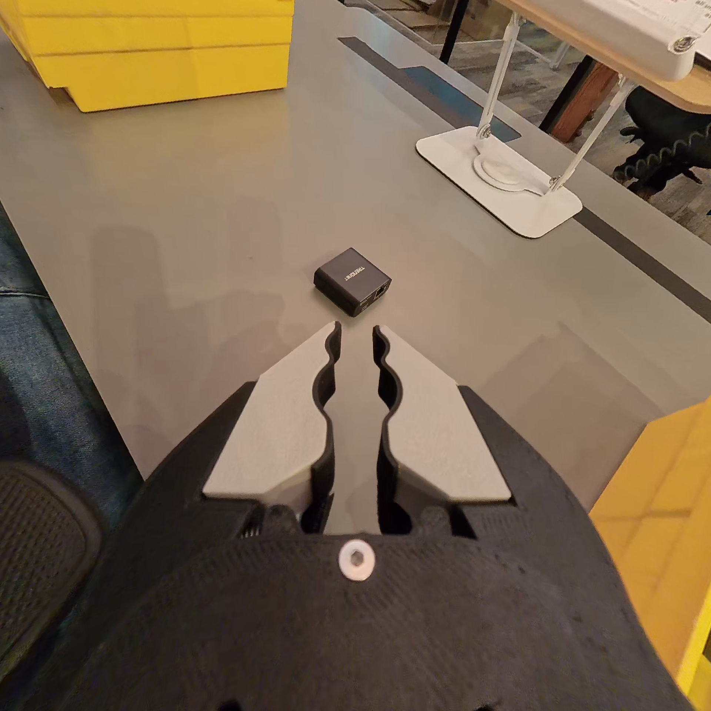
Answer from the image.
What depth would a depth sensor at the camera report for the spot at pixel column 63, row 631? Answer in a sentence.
It's about 0.180 m away.

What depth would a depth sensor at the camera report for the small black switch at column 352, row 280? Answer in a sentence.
It's about 0.265 m away.

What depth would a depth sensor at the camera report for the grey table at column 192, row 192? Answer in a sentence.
It's about 0.309 m away.

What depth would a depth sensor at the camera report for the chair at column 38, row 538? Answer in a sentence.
It's about 0.117 m away.

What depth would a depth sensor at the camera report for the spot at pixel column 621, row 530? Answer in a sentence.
It's about 0.183 m away.

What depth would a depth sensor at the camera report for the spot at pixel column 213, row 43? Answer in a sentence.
It's about 0.351 m away.

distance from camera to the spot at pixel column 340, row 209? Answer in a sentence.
It's about 0.340 m away.

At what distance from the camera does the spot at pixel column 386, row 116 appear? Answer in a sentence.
The spot at pixel column 386, row 116 sits about 0.465 m away.

